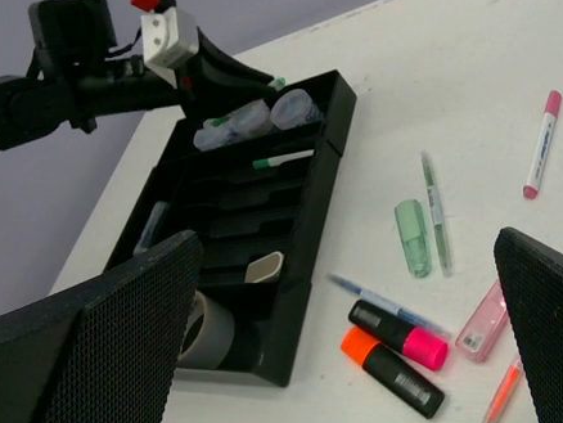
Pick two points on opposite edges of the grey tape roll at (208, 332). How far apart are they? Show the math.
Physical size ~ 6.6 cm
Edge pixels: (201, 368), (216, 304)
Size in the image = sqrt((216 - 201)**2 + (368 - 304)**2) = 66 px
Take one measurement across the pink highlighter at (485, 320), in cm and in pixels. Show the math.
Physical size ~ 2.5 cm
Edge pixels: (473, 312), (500, 330)
Size in the image = sqrt((500 - 473)**2 + (330 - 312)**2) = 32 px
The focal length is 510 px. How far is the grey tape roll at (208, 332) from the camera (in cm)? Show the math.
Distance = focal length * physical size / size in the image = 510 * 6.6 / 66 = 51.0 cm
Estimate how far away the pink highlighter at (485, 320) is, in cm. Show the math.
Distance = focal length * physical size / size in the image = 510 * 2.5 / 32 = 39.8 cm
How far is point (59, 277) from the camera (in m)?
0.841
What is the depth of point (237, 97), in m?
0.557
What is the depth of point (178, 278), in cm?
12.9
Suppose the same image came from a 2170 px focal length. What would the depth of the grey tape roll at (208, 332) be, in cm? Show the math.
Distance = focal length * physical size / size in the image = 2170 * 6.6 / 66 = 217.0 cm
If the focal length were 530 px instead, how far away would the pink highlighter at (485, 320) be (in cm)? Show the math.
Distance = focal length * physical size / size in the image = 530 * 2.5 / 32 = 41.4 cm
